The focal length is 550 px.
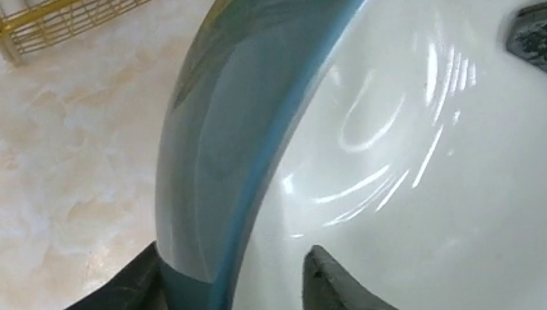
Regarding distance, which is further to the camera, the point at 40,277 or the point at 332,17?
the point at 40,277

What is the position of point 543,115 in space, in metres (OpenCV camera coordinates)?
(0.084, -0.012, 0.179)

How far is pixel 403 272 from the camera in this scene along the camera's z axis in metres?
0.181

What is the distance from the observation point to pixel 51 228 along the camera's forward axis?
326 millimetres

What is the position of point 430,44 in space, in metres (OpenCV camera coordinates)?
(0.048, -0.034, 0.176)

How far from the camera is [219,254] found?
8.7 centimetres

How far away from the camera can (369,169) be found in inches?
7.09

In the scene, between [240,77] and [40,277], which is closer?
[240,77]

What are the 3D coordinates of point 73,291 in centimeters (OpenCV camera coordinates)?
(-12.5, 8.5, 33.1)

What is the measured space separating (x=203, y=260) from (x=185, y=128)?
2.6cm

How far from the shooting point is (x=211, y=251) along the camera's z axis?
8.9 cm

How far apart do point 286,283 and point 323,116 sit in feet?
0.168

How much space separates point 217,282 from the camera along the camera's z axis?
0.088 metres

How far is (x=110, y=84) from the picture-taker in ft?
1.108

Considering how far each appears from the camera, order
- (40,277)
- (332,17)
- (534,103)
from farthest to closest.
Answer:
(40,277)
(534,103)
(332,17)

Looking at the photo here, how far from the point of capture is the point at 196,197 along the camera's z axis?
3.74 inches

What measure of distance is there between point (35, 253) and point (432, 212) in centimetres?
24.5

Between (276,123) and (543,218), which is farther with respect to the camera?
(543,218)

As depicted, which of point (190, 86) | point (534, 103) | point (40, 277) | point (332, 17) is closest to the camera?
point (332, 17)

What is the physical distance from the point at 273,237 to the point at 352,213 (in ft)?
0.099

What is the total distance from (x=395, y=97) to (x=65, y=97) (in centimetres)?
22.4

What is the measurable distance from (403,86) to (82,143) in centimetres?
22.2

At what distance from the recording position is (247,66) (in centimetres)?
9.2
